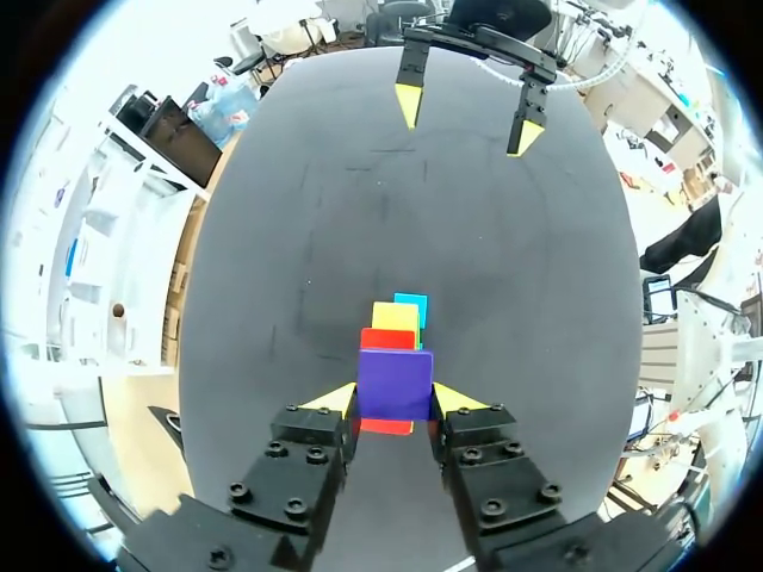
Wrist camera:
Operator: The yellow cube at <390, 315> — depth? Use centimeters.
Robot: 17.0 cm
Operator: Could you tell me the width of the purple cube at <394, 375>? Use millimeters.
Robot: 28 mm
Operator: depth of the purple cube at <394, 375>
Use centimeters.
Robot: 9.1 cm
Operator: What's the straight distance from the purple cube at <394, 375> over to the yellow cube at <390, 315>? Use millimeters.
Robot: 81 mm
